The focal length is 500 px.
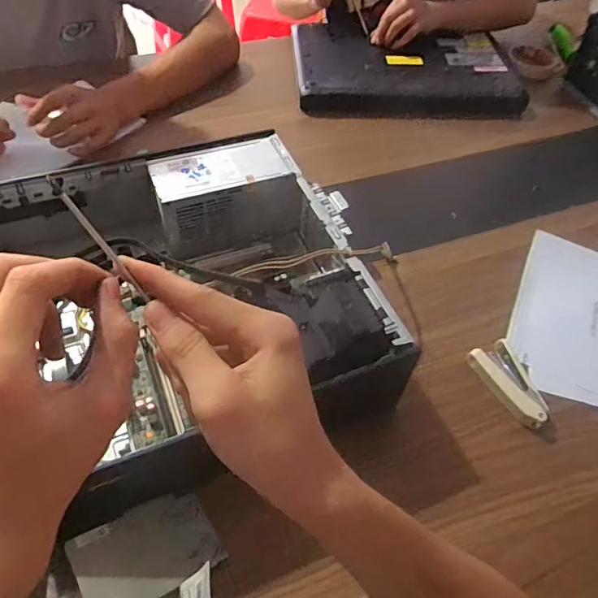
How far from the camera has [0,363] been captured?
187 millimetres

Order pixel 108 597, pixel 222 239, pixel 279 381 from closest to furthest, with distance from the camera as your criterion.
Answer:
pixel 279 381, pixel 108 597, pixel 222 239

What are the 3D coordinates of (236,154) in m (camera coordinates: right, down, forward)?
(-0.071, -0.165, 0.566)

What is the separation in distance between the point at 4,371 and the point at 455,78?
2.851 feet

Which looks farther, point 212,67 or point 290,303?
point 212,67

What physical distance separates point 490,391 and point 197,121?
23.78 inches

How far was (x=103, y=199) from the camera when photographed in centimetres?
54.6

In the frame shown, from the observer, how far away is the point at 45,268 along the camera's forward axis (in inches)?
8.33

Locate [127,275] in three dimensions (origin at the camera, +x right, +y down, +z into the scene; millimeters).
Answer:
(-85, -12, 247)

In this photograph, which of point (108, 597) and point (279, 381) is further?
point (108, 597)

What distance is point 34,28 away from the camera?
816 mm

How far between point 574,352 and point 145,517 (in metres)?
0.485

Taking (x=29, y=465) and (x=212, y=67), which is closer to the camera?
(x=29, y=465)

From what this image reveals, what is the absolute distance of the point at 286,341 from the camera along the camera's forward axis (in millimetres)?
246

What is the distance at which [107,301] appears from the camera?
232 millimetres

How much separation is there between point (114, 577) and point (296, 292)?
0.269 m

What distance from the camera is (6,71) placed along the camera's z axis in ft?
2.773

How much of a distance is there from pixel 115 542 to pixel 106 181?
1.196 feet

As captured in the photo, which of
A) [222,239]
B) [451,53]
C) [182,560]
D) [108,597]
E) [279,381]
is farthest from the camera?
[451,53]

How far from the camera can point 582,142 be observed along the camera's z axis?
748mm

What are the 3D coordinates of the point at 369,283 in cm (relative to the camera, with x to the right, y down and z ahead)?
(6.5, -1.5, 45.9)

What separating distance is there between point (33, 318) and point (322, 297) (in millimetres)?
287

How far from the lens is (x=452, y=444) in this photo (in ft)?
1.580
